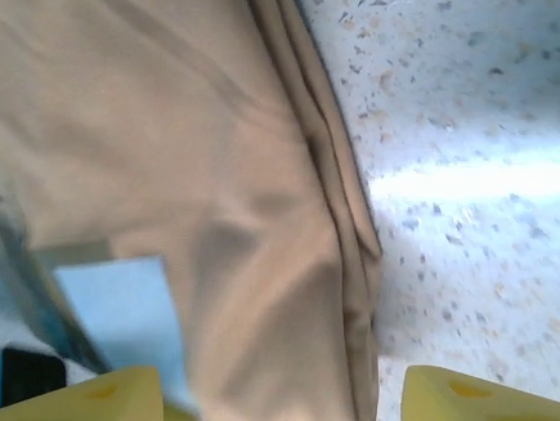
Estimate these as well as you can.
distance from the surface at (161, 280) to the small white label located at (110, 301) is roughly 1.0 inches
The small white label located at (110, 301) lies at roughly 6.6 inches from the camera.
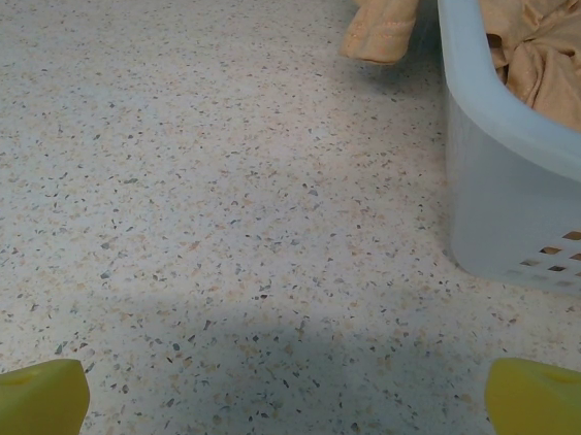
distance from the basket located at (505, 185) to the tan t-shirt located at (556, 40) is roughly 5.3 inches
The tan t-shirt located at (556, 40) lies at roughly 8.4 inches from the camera.
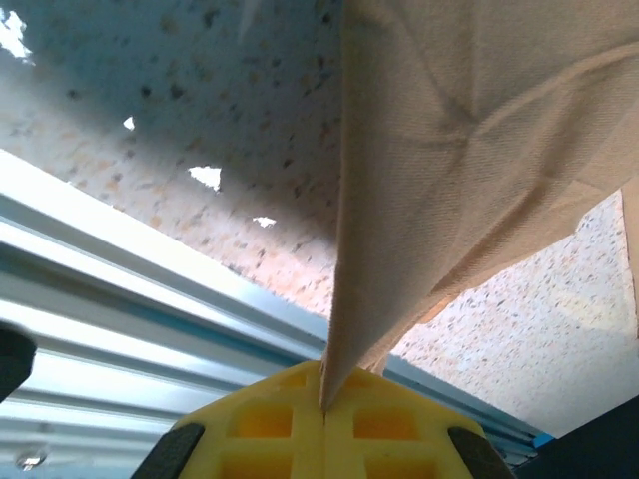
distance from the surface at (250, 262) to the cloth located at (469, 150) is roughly 3.1 inches
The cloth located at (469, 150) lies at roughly 4.6 inches from the camera.
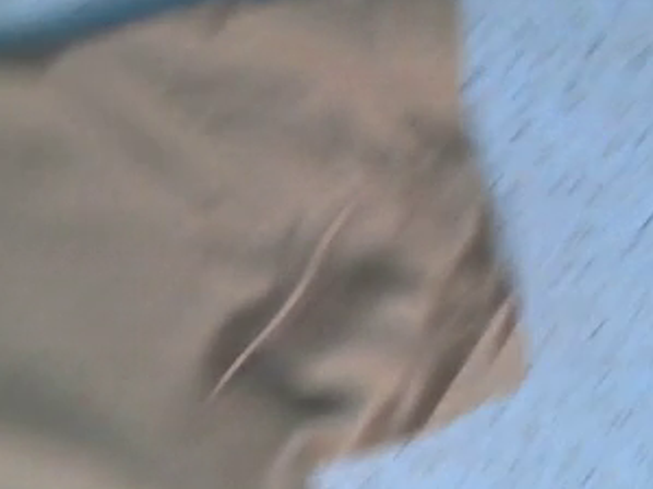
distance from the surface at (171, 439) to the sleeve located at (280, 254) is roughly 2.3 inches
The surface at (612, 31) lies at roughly 10.4 inches from the camera.
